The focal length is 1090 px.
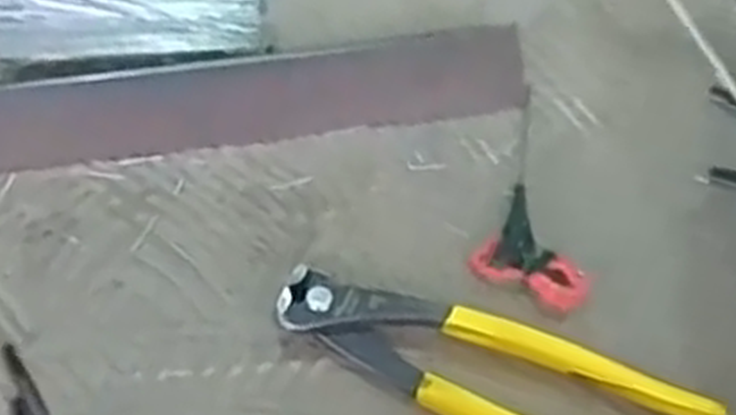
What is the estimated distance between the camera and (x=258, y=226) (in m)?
0.448

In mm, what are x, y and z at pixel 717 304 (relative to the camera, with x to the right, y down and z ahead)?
(139, 39, 443)

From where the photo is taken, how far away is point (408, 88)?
0.485 metres

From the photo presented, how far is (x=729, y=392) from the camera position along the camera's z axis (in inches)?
16.49

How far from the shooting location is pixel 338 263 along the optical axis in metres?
0.440

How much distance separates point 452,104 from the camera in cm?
49.0

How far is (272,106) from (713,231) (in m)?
0.195

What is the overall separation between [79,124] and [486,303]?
18.7cm

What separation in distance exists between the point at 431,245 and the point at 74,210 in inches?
5.82

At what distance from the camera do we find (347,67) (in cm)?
48.1

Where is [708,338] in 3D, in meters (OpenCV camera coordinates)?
(0.133, 0.051, 0.433)

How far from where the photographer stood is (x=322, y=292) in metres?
0.414

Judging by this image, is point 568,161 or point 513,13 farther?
point 513,13

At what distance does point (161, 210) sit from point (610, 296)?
18.6 centimetres

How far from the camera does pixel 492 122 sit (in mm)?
491

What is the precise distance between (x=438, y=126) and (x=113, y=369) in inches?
7.08

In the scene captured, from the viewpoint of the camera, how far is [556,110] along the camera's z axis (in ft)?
1.641

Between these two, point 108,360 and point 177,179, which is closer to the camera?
point 108,360

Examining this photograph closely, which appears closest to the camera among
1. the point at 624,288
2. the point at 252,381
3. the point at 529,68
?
the point at 252,381

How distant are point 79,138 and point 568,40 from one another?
0.235m

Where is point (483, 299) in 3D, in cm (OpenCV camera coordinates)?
(4.5, 3.6, 43.5)

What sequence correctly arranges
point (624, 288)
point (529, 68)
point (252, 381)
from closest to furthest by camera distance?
point (252, 381) < point (624, 288) < point (529, 68)

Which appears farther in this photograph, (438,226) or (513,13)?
(513,13)
